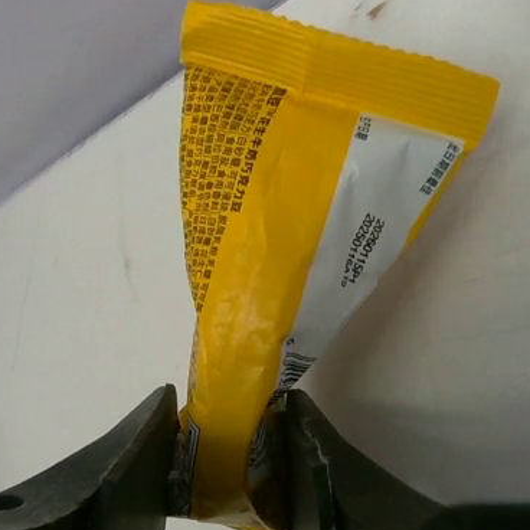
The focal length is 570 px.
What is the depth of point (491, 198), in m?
0.125
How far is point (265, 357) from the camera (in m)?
0.115
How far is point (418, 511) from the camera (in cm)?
7.2
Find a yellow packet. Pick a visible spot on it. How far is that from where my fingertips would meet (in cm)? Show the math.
Where the fingertips would meet: at (232, 402), depth ≈ 14.9 cm
Yellow packet: at (324, 143), depth ≈ 10.6 cm
Ahead = object depth - fingertip depth = 10.6 - 14.9 = -4.3 cm
Right of the fingertips ≈ 1.9 cm
Down from the fingertips ≈ -5.4 cm
Distance = √(ahead² + right² + down²) = √((-4.3)² + 1.9² + (-5.4)²) = 7.2 cm
